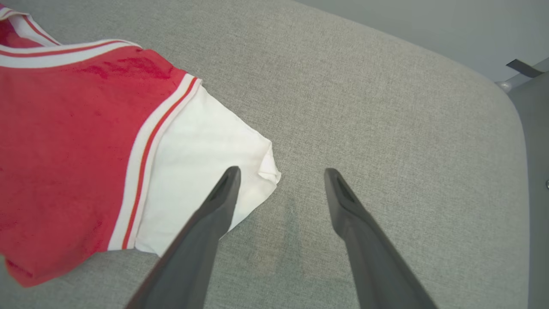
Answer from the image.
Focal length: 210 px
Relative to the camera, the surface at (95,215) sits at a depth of 0.145m.
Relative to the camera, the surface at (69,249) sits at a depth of 0.137m.
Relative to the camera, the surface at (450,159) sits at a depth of 0.222m.
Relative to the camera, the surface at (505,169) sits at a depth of 0.234m.
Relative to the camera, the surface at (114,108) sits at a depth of 0.162m.
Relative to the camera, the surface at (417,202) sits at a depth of 0.202m.
